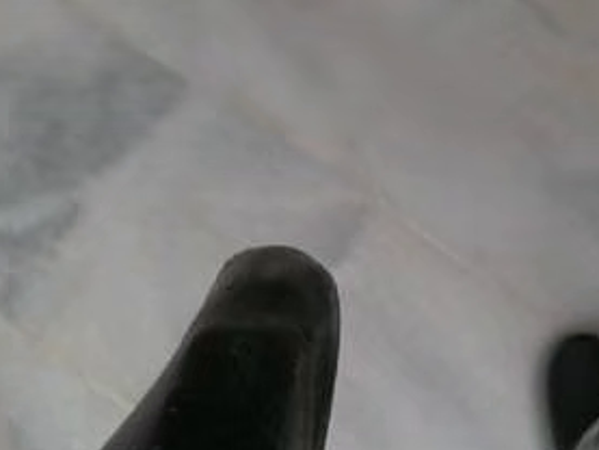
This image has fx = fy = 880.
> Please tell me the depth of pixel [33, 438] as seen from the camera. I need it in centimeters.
75.5 centimeters
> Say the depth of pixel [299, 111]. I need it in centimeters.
69.0 centimeters
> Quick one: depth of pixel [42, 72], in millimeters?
761 millimeters
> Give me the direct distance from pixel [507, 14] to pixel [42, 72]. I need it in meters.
0.386 meters
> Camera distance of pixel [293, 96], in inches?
27.2 inches
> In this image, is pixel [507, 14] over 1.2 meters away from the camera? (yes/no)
no
